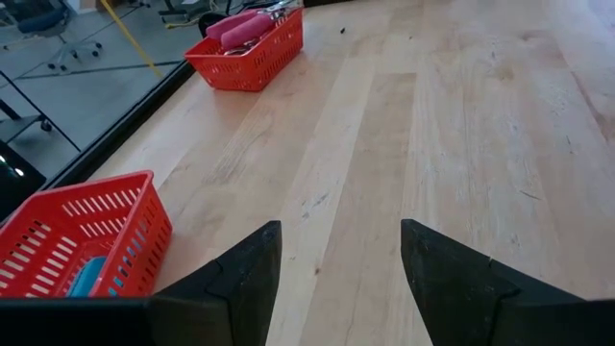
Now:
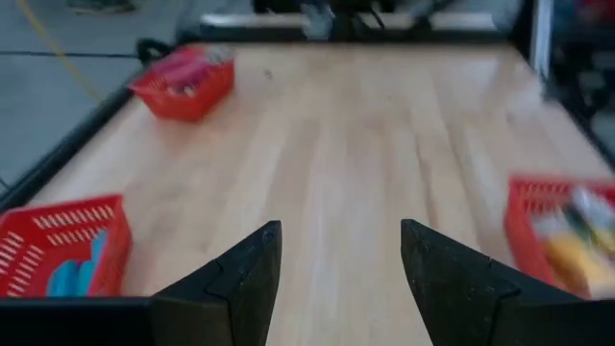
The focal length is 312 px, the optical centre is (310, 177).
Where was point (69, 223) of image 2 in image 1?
[100, 209]
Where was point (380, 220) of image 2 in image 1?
[534, 206]
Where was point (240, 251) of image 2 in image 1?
on the gripper
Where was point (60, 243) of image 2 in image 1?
[94, 234]
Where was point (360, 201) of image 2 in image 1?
[494, 177]
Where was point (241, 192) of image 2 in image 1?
[310, 170]
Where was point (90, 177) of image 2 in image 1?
[140, 159]
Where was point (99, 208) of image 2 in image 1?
[128, 190]
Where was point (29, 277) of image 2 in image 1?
[56, 274]
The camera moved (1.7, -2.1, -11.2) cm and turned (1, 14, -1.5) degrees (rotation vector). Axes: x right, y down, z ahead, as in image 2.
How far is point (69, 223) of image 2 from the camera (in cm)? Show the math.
In image 1: (100, 209)
Lens distortion: small
Without the rotation = (100, 209) rotated by (-1, -14, 1.5) degrees = (-38, 215)
Disparity in x = -38 - 69 = -107 px
Pixels from centre = -38 - 310 = -348 px
Depth = (focal length * move right - pixels from centre * move ahead) / disparity = (312 * 1.7 - (-348) * (-11.2)) / (-107) = (530.4 - 3897.6) / (-107) = -3367.2 / (-107) = 31.5 cm
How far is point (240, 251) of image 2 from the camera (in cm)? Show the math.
In image 1: it moves with the camera, so can't triangulate
Depth: about 8.1 cm
